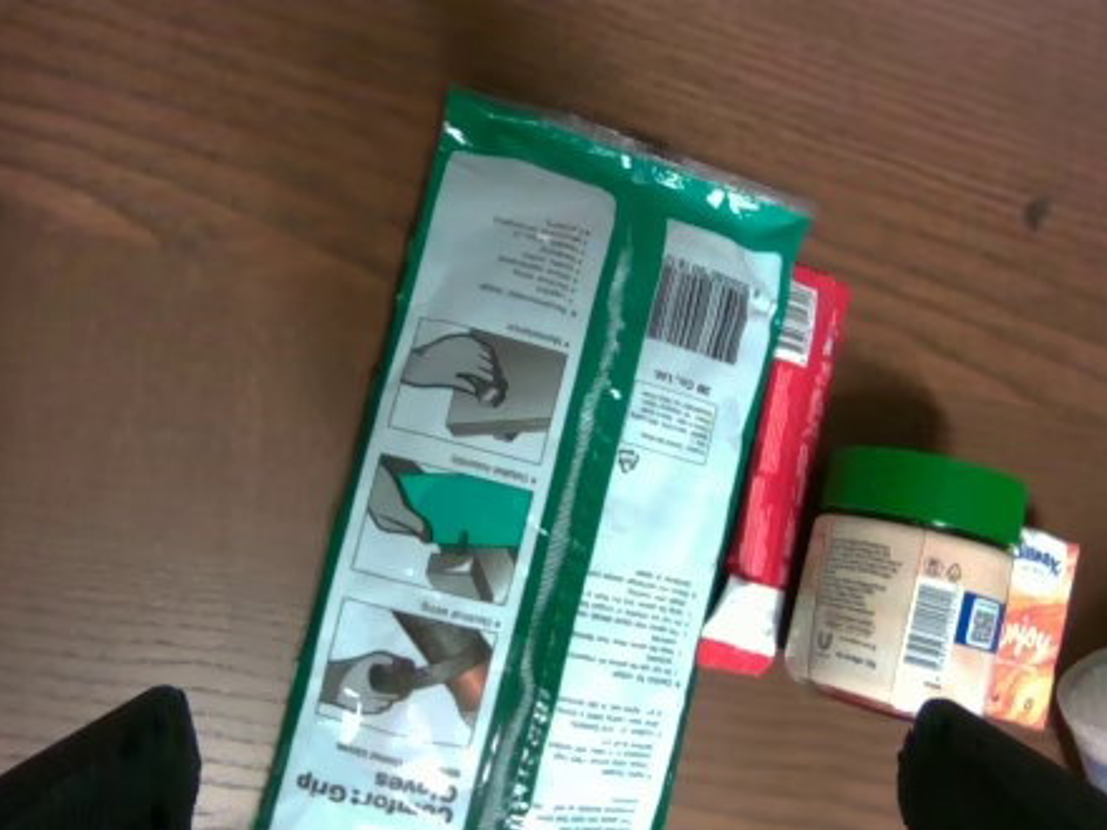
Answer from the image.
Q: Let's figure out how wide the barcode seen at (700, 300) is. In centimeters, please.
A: approx. 3.4cm
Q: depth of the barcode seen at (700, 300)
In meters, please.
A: approx. 0.290m
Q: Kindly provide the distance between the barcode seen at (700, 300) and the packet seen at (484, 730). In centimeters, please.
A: approx. 16.4cm
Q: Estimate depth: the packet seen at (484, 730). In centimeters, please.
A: approx. 26.4cm
